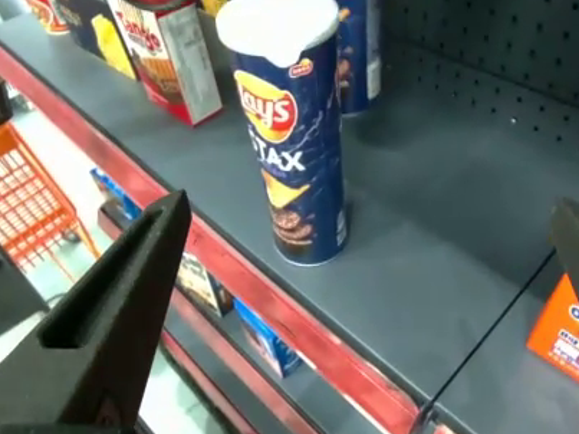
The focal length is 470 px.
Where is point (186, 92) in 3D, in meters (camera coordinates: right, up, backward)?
(-0.109, 0.133, -0.520)

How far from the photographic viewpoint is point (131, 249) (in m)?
0.102

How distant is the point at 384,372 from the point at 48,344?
0.288m

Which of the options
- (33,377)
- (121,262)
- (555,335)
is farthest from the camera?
(555,335)

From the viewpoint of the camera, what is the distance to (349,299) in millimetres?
371

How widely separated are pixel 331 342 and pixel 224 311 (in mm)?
507

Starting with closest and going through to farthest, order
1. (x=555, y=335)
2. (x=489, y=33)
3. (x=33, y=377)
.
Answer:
(x=33, y=377)
(x=555, y=335)
(x=489, y=33)

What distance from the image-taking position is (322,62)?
261 millimetres

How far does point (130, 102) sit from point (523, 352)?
527mm

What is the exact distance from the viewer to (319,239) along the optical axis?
0.376 m

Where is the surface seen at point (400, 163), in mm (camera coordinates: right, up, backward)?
(109, 53, -454)

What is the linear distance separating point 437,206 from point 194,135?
284 millimetres

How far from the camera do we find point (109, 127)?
0.584m

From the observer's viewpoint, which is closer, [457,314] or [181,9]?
[457,314]

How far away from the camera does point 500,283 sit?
35.3 cm

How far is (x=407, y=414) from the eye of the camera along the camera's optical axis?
1.029 feet

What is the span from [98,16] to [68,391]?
632mm

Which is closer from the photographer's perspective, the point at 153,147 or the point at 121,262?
the point at 121,262

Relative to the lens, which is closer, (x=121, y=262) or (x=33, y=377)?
(x=33, y=377)

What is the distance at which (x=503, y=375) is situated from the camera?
1.013 ft

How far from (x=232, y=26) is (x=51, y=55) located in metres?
0.585

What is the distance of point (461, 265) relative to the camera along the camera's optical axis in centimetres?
37.0

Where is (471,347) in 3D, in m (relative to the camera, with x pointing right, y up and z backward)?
(0.132, -0.094, -0.326)
